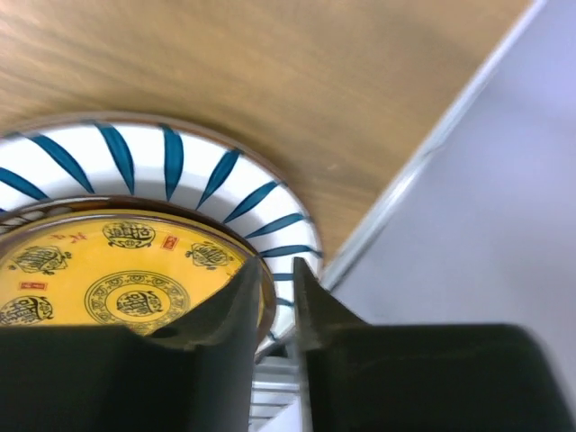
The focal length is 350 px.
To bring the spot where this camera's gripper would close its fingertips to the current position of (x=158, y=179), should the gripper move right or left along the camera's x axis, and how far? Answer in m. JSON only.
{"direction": "left", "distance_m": 0.055}

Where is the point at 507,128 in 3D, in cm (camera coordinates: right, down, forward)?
(12.6, -5.2, 20.4)

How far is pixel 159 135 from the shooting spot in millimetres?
148

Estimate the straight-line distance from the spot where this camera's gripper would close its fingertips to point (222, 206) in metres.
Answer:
0.05

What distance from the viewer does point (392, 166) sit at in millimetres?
195

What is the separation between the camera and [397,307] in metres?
0.25

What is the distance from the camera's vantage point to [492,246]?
0.656ft

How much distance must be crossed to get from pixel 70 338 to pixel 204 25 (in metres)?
0.13

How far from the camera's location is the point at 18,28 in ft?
0.41

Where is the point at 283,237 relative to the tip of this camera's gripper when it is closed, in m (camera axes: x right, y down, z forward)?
(0.002, -0.009, 0.052)

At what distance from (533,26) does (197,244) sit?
19.7cm

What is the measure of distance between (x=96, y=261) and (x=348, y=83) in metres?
0.15

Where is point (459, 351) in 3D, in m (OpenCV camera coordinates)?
(0.016, 0.012, 0.033)

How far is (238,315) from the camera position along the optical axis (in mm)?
86

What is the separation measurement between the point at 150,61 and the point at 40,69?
41mm

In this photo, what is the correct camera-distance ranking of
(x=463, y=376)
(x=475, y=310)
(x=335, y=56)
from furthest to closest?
(x=475, y=310)
(x=335, y=56)
(x=463, y=376)

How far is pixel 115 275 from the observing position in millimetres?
181

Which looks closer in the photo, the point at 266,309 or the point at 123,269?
the point at 123,269

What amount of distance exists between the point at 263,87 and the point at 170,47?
4.0cm

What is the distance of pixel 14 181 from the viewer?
0.15m

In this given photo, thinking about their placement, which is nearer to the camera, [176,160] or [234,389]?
[234,389]

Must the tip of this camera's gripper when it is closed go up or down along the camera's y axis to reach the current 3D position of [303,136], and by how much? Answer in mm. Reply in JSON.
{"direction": "up", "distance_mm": 60}

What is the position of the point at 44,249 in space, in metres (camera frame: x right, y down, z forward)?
(-0.112, 0.014, 0.159)

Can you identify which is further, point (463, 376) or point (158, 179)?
point (158, 179)

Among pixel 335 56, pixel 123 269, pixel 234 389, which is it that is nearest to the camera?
pixel 234 389

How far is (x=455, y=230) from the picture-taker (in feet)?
0.73

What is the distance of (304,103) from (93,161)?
9.6 centimetres
